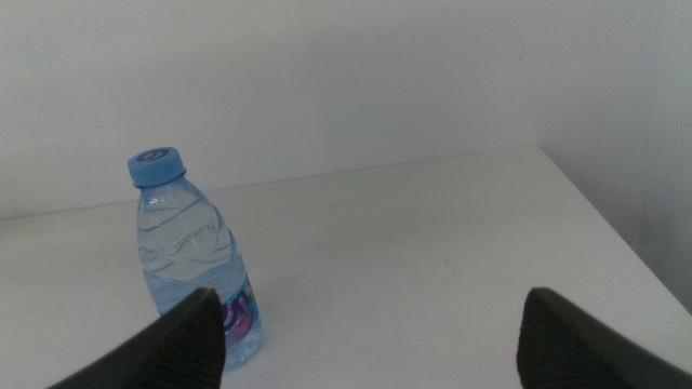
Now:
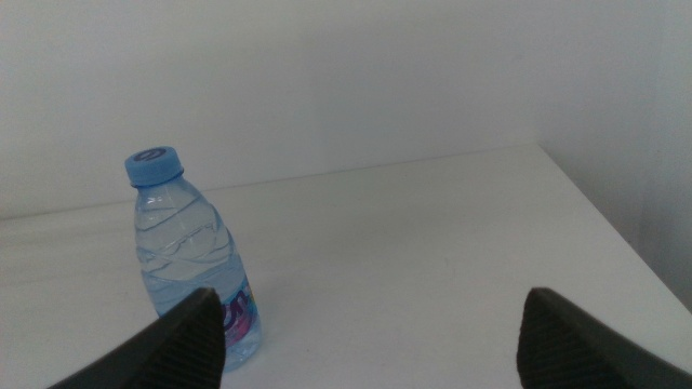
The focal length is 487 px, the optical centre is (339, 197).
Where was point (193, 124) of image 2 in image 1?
[194, 125]
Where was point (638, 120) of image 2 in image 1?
[638, 121]
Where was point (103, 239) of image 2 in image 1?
[105, 239]
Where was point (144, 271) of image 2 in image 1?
[146, 271]
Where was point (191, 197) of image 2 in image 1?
[193, 197]
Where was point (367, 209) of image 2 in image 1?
[367, 209]
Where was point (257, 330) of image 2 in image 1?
[258, 329]
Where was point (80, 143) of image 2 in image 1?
[82, 143]
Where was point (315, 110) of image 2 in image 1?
[316, 111]
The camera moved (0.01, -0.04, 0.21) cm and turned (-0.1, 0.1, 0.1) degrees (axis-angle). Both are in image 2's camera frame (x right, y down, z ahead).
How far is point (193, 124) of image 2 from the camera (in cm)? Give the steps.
Same point in image 1: (194, 125)
Lens distortion: small
With the camera's turn undone = (194, 125) rotated by (0.1, -0.1, -0.1) degrees = (193, 124)
Disparity in x = 193 - 193 = 0 px, too small to triangulate
Depth ≈ 61.2 cm
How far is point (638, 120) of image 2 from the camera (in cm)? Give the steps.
Same point in image 1: (638, 121)
Lens distortion: small
With the camera's turn undone = (638, 121) rotated by (0.1, -0.1, -0.1) degrees = (637, 120)
Disparity in x = 637 - 638 = -1 px, too small to triangulate
Depth ≈ 60.4 cm
